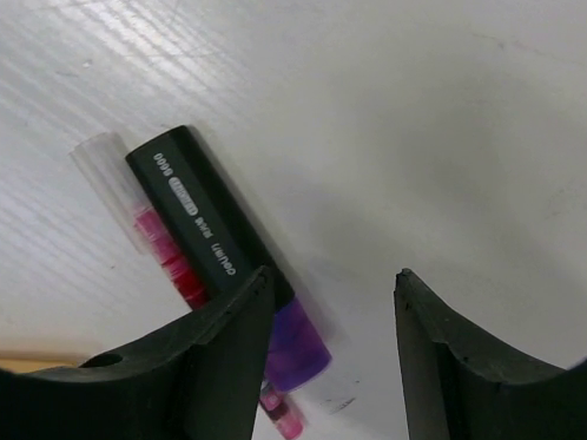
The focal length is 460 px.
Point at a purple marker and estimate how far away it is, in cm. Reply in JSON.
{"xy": [213, 232], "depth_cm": 15.7}
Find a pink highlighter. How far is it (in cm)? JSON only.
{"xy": [98, 157], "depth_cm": 15.9}
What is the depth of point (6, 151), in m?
0.15
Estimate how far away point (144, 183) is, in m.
0.15
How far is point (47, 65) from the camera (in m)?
0.15
